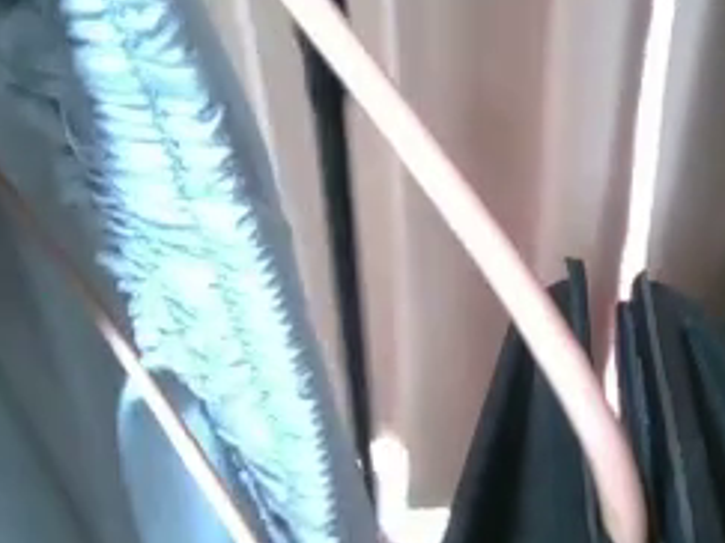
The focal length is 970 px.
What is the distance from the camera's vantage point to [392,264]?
1024 mm

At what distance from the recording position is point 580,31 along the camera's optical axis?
65.8 centimetres

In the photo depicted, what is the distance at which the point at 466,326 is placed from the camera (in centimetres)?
95.6

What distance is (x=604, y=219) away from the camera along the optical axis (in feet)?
2.43

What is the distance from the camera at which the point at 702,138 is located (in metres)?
0.65

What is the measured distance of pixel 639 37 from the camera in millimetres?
634

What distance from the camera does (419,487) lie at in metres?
1.25

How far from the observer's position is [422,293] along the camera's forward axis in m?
1.00

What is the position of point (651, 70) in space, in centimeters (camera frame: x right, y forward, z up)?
(19.5, 64.1, 13.6)

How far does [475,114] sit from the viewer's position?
77.4 cm
